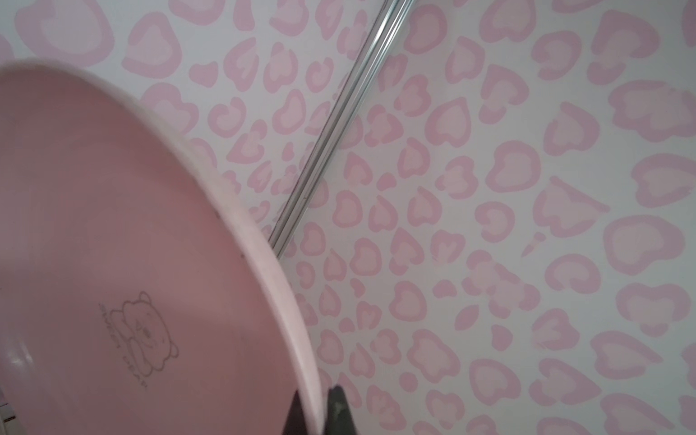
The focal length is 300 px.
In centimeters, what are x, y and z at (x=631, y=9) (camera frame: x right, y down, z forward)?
(34.4, -23.8, 42.5)

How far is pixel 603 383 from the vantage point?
1.431 ft

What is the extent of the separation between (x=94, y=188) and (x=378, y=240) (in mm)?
509

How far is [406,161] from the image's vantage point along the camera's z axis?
0.56 meters

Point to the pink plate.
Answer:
[110,267]

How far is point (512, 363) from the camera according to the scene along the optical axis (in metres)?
0.48

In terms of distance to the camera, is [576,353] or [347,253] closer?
[576,353]

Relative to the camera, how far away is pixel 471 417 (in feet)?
1.68

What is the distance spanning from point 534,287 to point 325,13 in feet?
1.60

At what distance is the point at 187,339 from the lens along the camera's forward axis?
11.3 cm

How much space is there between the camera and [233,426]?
115 mm

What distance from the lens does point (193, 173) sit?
62 mm

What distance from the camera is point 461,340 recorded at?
1.704ft

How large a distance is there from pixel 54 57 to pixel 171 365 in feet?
1.03

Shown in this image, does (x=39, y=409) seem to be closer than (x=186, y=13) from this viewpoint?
Yes

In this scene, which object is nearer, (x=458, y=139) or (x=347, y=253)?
(x=458, y=139)

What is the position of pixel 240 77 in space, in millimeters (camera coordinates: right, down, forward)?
(-150, -179, 411)

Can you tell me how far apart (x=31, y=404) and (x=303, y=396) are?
17.5cm
